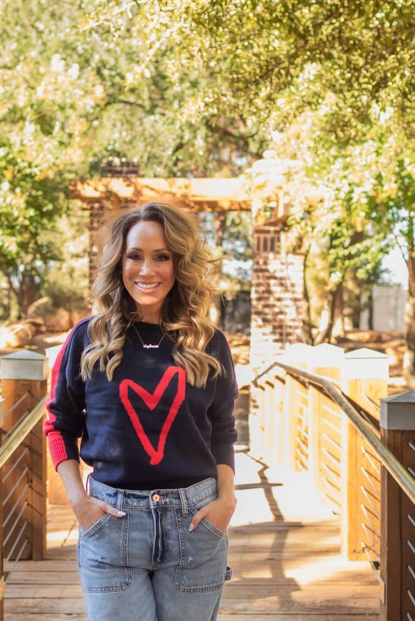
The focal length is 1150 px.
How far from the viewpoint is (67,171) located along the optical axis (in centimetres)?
1743

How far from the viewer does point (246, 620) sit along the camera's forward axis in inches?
193

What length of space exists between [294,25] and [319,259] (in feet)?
54.5

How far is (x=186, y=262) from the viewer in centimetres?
270

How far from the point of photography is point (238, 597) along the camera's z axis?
5260mm

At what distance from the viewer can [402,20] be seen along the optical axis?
21.7 feet

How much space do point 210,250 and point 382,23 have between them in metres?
4.30

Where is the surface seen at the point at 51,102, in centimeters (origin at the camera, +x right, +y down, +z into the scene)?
(-201, -267, 1496)

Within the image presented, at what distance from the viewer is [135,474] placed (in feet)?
8.37

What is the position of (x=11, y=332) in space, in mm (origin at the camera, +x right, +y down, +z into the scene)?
(-2877, 329, 16837)

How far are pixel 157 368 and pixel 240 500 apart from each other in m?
5.52

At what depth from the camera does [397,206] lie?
15.3m

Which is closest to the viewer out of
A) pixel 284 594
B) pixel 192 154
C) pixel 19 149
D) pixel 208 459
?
pixel 208 459

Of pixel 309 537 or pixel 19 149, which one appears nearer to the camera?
pixel 309 537

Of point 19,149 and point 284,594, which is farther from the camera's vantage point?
point 19,149

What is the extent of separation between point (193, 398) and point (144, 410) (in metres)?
0.12

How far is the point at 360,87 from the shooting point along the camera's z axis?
24.1 feet

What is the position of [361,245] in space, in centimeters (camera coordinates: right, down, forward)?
(220, -92, 1675)

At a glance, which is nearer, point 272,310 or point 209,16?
point 209,16

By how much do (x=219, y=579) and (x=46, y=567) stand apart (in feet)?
10.7

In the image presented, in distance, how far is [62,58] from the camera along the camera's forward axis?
17688 millimetres

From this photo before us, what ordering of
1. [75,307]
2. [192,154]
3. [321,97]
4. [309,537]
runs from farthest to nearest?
[75,307], [192,154], [321,97], [309,537]

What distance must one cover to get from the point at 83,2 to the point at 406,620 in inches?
595
